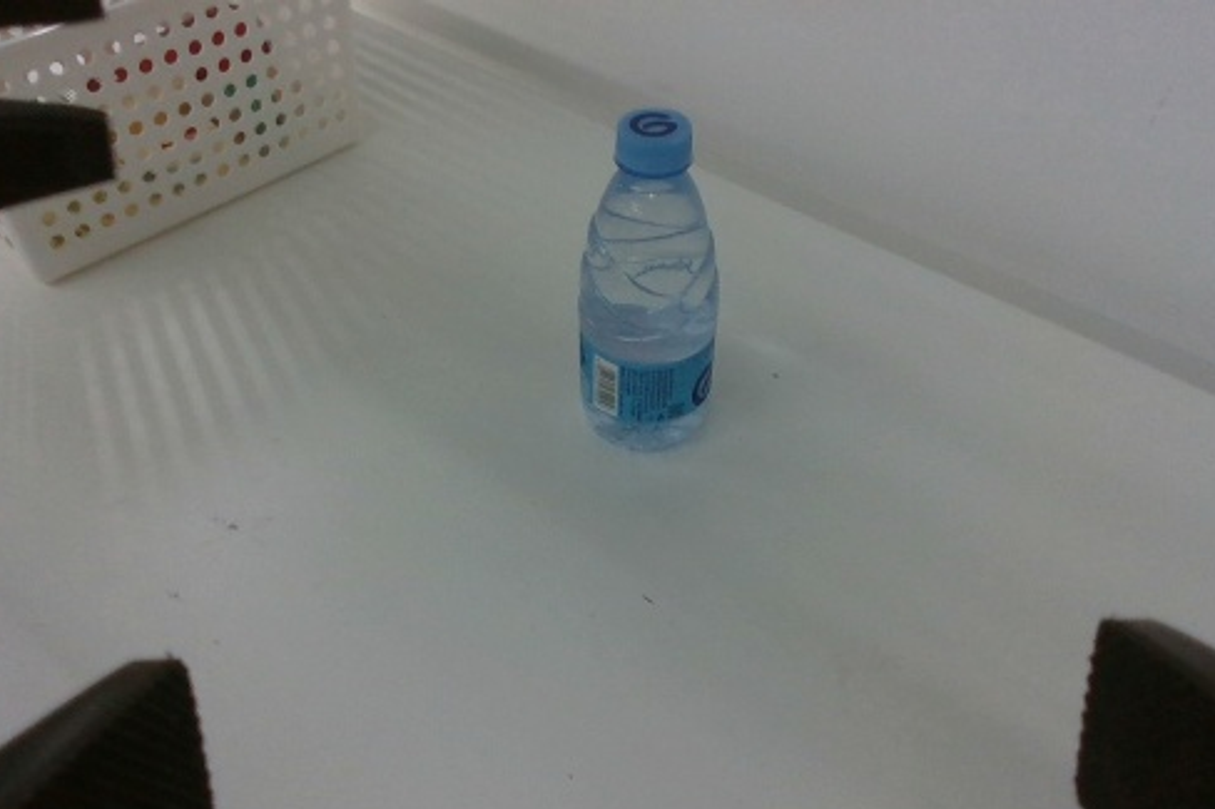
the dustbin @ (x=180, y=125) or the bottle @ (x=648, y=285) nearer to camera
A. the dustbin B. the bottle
B.
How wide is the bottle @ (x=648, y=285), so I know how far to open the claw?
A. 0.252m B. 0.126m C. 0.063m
C.
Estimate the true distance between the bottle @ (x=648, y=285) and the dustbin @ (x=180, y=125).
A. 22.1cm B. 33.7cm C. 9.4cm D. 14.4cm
B.
